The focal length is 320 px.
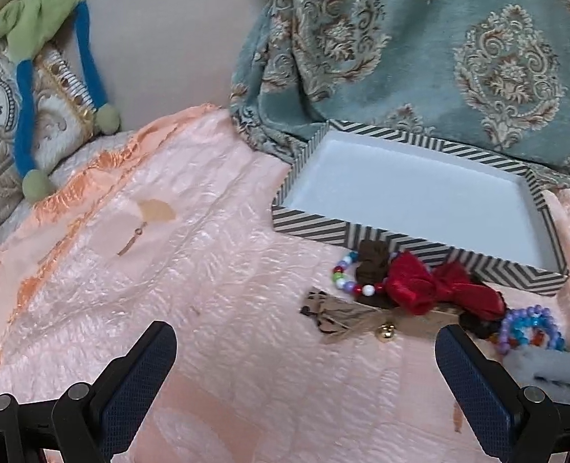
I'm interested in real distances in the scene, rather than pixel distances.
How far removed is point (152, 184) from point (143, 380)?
0.39 meters

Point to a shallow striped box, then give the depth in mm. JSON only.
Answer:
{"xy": [417, 249], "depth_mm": 274}

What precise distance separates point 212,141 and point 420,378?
1.478 ft

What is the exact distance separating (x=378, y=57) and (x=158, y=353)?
48.9 centimetres

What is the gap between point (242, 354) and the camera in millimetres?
230

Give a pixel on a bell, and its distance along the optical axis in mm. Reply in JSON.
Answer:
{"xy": [386, 332], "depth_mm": 234}

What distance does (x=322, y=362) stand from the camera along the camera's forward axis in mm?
223

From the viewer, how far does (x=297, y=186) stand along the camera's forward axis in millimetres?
381

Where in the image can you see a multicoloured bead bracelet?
(350, 272)

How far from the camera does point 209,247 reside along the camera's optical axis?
302mm

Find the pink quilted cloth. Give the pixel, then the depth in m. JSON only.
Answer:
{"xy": [207, 317], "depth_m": 0.258}

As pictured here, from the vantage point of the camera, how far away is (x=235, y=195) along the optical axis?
1.198ft

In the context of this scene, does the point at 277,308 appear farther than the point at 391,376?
Yes

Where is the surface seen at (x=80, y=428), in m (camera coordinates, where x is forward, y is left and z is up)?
(0.050, 0.048, -0.044)

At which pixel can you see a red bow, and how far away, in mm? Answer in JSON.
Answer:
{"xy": [432, 288], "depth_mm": 225}

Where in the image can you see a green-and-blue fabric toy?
[39,17]

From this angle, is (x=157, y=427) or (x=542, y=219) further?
(x=542, y=219)

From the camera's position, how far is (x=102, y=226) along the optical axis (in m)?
0.36

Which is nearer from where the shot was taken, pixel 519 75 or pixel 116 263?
pixel 116 263

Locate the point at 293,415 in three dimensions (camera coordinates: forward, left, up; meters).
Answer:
(0.192, -0.004, -0.127)

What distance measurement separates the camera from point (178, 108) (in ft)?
2.08

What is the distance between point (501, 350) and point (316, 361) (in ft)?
0.53

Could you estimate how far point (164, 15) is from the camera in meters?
0.51
